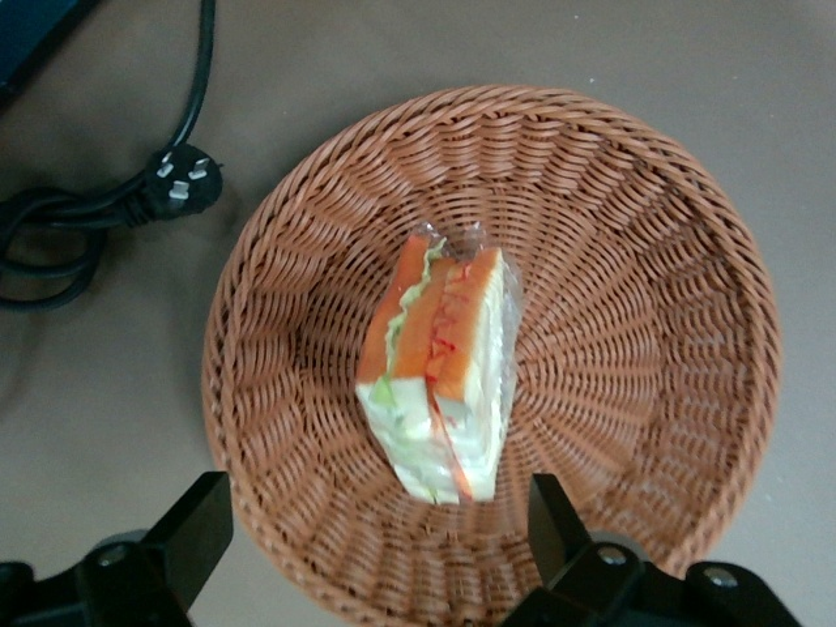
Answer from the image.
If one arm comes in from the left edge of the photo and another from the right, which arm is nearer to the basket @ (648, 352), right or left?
right
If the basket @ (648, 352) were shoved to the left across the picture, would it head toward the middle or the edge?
the middle
